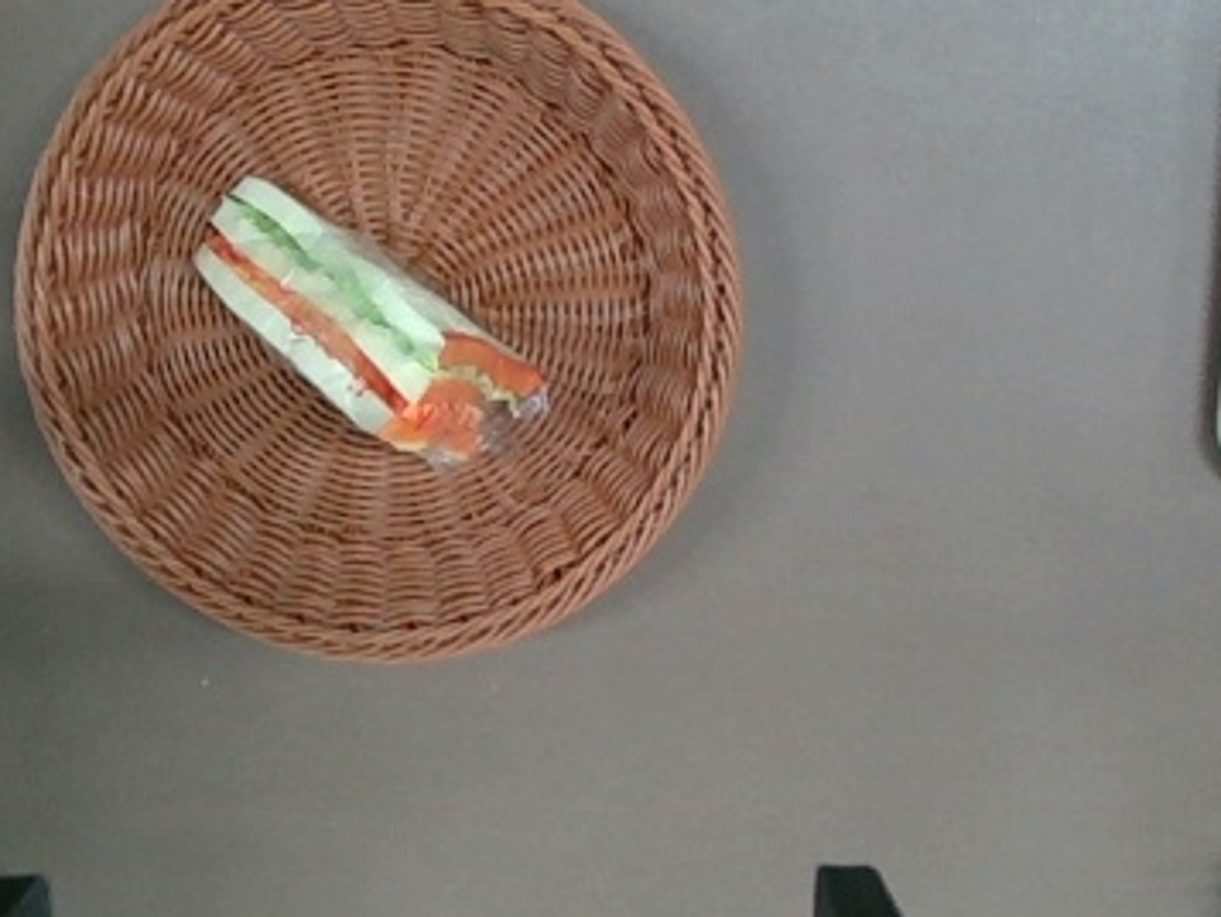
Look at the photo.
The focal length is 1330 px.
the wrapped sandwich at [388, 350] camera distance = 47.7 cm
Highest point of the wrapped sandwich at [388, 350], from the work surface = 12.3 cm
